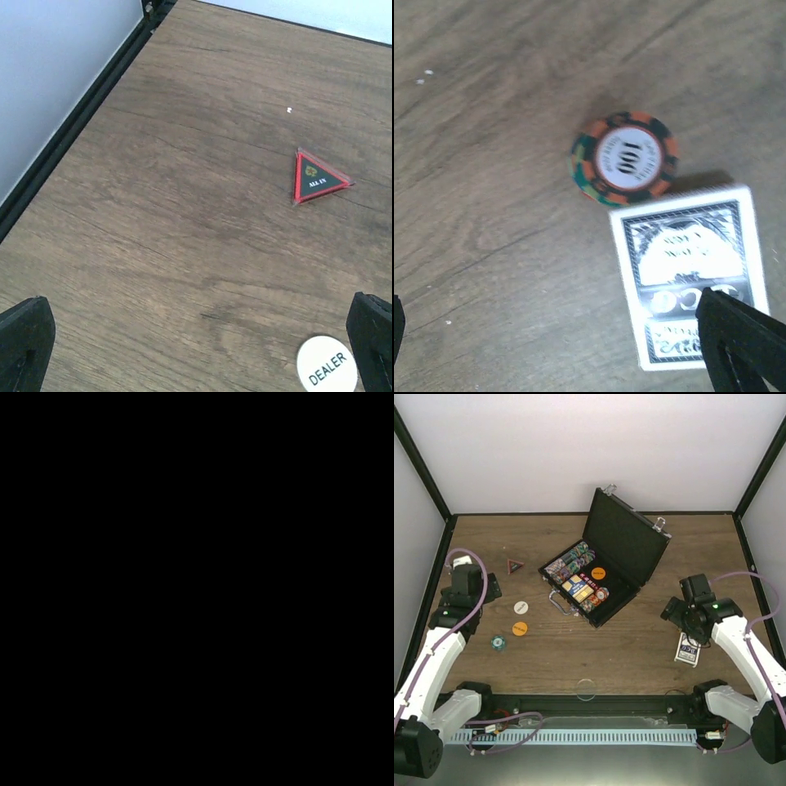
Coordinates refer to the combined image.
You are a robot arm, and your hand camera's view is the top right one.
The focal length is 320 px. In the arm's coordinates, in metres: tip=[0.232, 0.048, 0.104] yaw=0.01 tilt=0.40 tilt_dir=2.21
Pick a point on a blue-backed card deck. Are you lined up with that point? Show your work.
Blue-backed card deck: at (689, 274)
Spot straight below the gripper: (587, 236)
Gap right in the picture ~ 0.052 m
Gap up in the picture ~ -0.012 m
Picture right, in the arm's axes = (cos(yaw), sin(yaw)) = (cos(0.01), sin(0.01)) = (1.000, 0.010)
Picture up, in the arm's axes = (-sin(yaw), cos(yaw)) = (-0.010, 1.000)
Move = gap right * picture right + gap up * picture up = 0.052 * (1.000, 0.010) + (-0.012) * (-0.010, 1.000) = (0.052, -0.011) m
New position = tip + move = (0.232, 0.048) + (0.052, -0.011) = (0.284, 0.037) m
Distance to move = sqrt(0.052**2 + (-0.011)**2) = 0.053 m
Lined up (within 0.02 m)? 0.053 >= 0.02, so no
